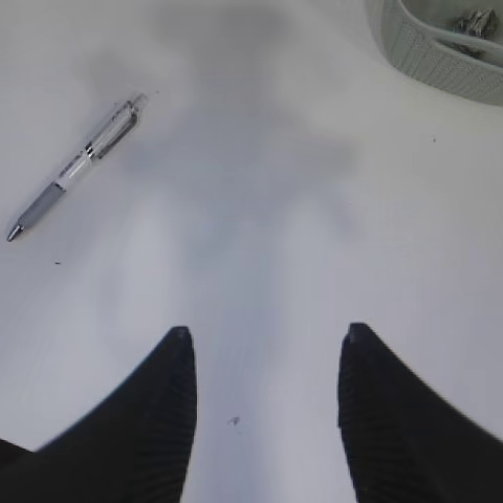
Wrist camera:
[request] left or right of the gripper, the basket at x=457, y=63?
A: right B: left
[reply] A
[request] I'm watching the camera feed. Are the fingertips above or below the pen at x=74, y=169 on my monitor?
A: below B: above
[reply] A
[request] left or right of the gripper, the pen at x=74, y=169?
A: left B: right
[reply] A
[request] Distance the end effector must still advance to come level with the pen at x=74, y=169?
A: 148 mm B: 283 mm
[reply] B
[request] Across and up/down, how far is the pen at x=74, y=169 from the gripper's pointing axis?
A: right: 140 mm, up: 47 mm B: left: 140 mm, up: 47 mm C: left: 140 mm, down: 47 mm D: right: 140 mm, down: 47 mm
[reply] C
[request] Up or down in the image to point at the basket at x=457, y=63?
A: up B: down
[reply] A
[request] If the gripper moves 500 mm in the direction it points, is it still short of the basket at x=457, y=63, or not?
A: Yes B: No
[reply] B
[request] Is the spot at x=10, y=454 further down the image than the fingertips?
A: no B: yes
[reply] B
